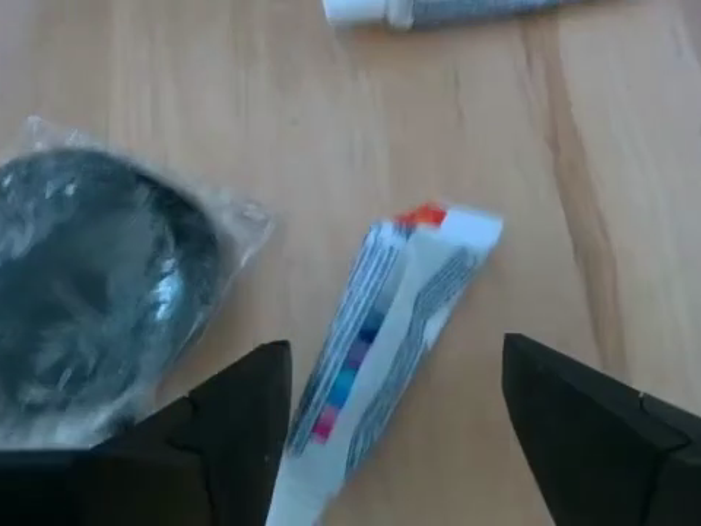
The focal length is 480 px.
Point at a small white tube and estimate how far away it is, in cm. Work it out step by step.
Location: (383, 344)
Edges: (325, 337), (408, 387)
Span in the image = √((408 - 325)² + (387 - 337)²) = 97 px
True span ≈ 2.4 cm
Distance from the camera = focal length · true span / span in the image = 480 · 2.4 / 97 = 11.9 cm
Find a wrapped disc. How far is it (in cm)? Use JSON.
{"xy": [47, 298], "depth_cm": 12.4}
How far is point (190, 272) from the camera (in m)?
0.127
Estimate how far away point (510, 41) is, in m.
0.148
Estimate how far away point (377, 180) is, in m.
0.142
